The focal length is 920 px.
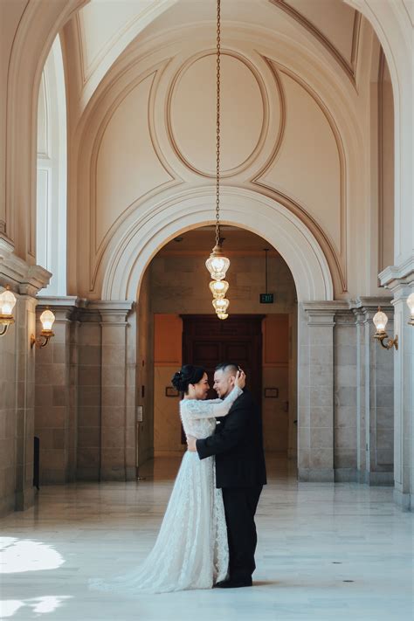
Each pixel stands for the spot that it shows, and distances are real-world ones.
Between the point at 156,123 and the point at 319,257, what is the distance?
359cm

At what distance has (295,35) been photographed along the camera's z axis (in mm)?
14688

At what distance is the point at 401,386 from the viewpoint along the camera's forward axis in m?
11.8

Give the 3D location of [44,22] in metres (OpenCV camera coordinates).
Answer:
(-2.00, -3.55, 11.29)

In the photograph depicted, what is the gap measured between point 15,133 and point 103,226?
4.61 m

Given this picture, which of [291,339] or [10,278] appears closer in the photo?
[10,278]

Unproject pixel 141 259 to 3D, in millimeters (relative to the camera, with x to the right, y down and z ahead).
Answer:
(-1123, -862, 15594)

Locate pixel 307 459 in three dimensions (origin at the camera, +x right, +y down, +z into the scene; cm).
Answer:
(167, 247, 1512)

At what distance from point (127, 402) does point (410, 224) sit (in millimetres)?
6024

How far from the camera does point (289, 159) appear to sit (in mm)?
15664

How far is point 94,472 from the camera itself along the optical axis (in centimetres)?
1527

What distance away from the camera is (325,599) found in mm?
6512

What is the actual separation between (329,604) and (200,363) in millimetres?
17421

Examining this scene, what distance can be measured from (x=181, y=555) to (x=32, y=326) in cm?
588

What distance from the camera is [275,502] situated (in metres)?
12.6

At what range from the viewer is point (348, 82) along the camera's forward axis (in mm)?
14945

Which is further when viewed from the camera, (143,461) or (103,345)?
(143,461)

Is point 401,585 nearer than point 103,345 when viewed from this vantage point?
Yes

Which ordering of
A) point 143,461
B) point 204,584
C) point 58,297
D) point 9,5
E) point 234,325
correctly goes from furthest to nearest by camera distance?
point 234,325 > point 143,461 > point 58,297 > point 9,5 > point 204,584

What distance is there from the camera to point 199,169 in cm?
1563

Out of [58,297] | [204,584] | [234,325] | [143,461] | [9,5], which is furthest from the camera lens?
[234,325]

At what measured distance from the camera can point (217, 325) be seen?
23.6 meters

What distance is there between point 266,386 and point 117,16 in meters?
11.9
